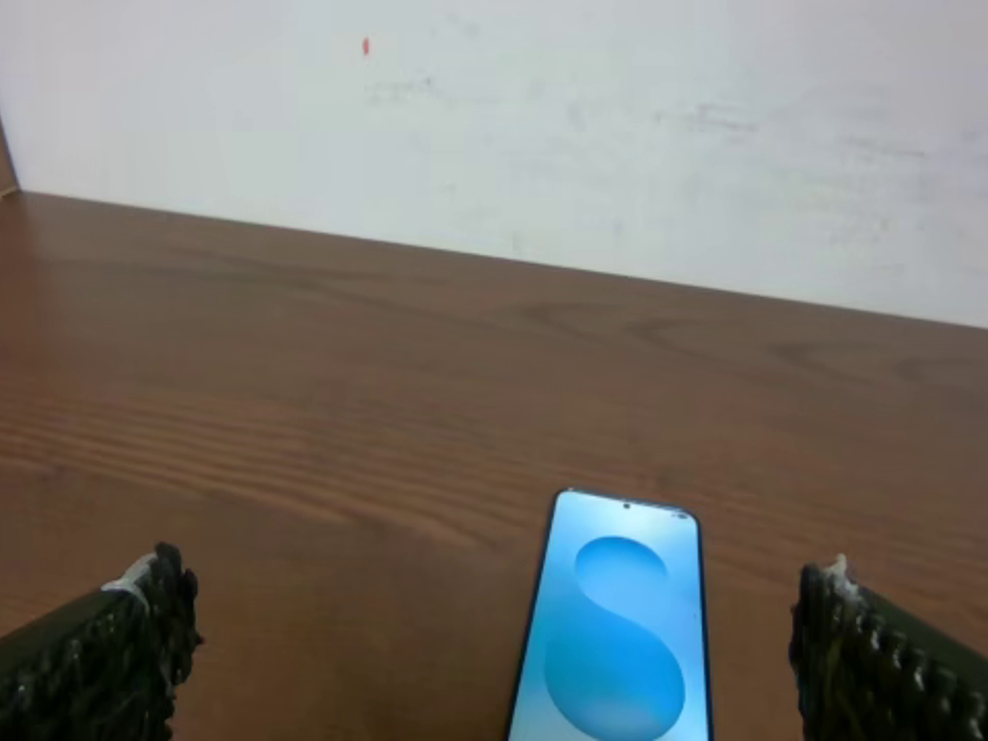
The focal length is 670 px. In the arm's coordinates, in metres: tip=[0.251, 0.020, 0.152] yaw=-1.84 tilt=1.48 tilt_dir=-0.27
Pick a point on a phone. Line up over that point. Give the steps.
Phone: pixel (612, 686)
Where the gripper would land: below the image
Offset right in the image: about 0.058 m
Offset up in the image: about 0.093 m
Image right, in the arm's axes = (cos(yaw), sin(yaw)) = (cos(-1.84), sin(-1.84)) = (-0.266, -0.964)
Image up, in the arm's axes = (-sin(yaw), cos(yaw)) = (0.964, -0.266)
Move = offset right * image right + offset up * image up = 0.058 * (-0.266, -0.964) + 0.093 * (0.964, -0.266) = (0.074, -0.081) m
Goal = tip + move = (0.251, 0.020) + (0.074, -0.081) = (0.325, -0.061) m
Distance to move = sqrt(0.074^2 + (-0.081)^2) = 0.110 m
Lined up before moving (within 0.02 m)? 0.110 >= 0.02, so no
